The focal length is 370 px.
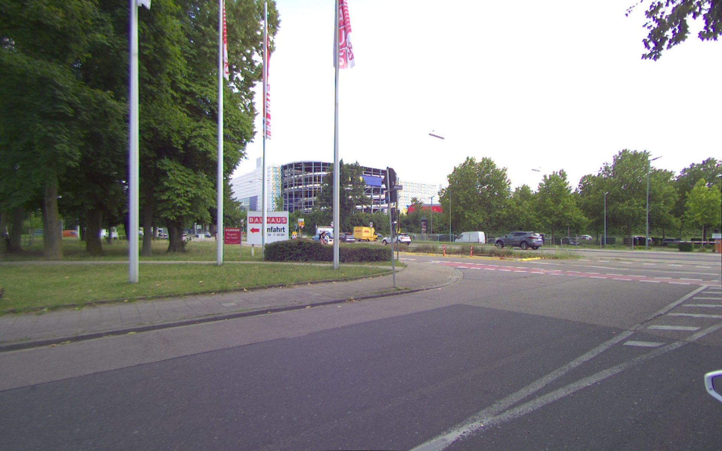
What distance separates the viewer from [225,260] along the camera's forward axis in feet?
45.9

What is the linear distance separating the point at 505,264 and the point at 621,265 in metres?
4.91

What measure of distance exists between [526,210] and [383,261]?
65.4 m

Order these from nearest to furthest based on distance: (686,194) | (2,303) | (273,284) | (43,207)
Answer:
(2,303) < (273,284) < (43,207) < (686,194)

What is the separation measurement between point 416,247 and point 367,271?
18.2 m

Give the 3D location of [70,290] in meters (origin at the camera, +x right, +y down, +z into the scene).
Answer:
(-6.39, 1.30, 8.06)

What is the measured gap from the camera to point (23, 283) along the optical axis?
8.85 meters

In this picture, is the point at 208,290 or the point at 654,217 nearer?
the point at 208,290

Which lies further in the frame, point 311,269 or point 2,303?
point 311,269

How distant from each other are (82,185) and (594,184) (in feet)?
266

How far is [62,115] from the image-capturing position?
38.5 feet

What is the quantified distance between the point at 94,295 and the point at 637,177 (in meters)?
83.2

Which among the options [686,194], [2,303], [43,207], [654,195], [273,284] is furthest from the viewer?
[654,195]

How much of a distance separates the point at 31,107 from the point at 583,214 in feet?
246

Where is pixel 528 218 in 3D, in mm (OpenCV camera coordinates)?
(30341, -1638, 68023)

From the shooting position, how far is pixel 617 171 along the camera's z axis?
225 ft

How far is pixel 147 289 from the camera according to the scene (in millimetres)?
8284

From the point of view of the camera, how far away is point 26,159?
46.1ft

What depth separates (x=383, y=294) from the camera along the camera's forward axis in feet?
29.8

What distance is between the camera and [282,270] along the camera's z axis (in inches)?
457

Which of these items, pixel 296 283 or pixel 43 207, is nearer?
pixel 296 283

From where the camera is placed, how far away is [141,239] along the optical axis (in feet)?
65.3

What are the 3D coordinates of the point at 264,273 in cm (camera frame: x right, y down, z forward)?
(-291, 128, 1091)
